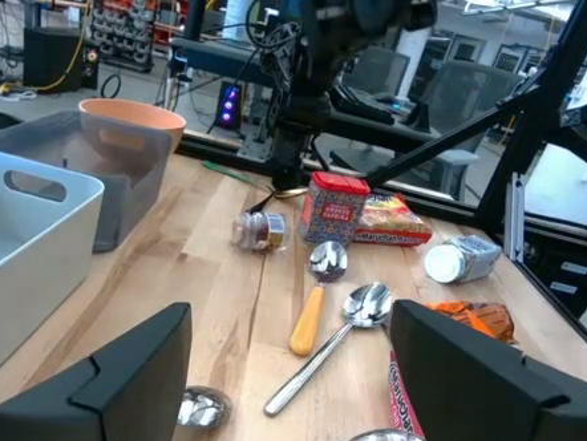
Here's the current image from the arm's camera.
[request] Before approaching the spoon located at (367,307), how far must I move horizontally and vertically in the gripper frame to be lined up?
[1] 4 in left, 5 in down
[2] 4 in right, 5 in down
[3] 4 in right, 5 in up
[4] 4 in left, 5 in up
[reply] 2
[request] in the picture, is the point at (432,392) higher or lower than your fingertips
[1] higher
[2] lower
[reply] 2
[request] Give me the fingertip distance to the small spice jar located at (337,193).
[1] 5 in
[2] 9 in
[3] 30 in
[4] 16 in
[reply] 4
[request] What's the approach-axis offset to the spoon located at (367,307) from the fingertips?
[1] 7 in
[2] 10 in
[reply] 2
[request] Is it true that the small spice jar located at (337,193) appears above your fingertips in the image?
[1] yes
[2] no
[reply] 1
